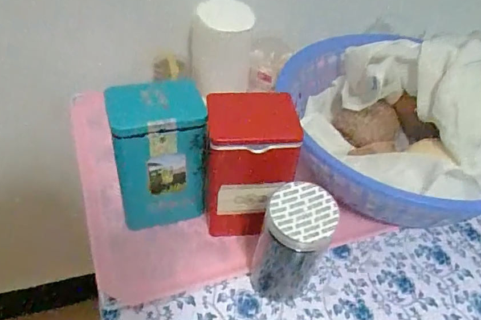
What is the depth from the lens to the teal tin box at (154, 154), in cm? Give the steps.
Edge pixels: (152, 81), (152, 227)
Real size parallel to the image plane: about 14.7 cm
Apparent size = 227 - 81 = 146 px
Focal length: about 440 px
Depth = focal length * real size / apparent size = 440 * 14.7 / 146 = 44.3 cm
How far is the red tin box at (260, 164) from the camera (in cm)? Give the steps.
Edge pixels: (253, 92), (253, 235)
Real size parallel to the image plane: about 14.4 cm
Apparent size = 235 - 92 = 143 px
Depth = focal length * real size / apparent size = 440 * 14.4 / 143 = 44.3 cm
